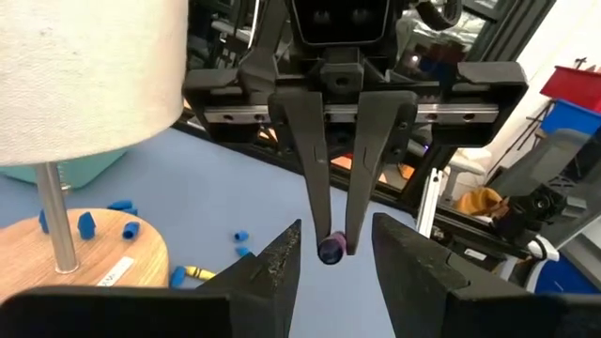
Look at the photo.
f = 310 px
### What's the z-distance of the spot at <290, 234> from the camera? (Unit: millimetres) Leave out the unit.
87

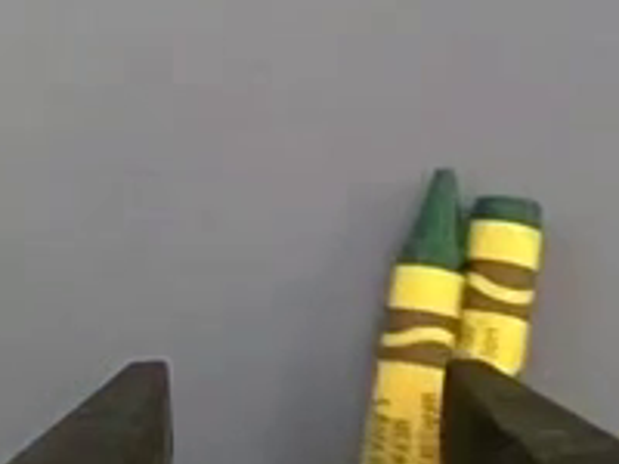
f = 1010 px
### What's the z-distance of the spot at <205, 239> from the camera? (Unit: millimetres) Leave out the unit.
127

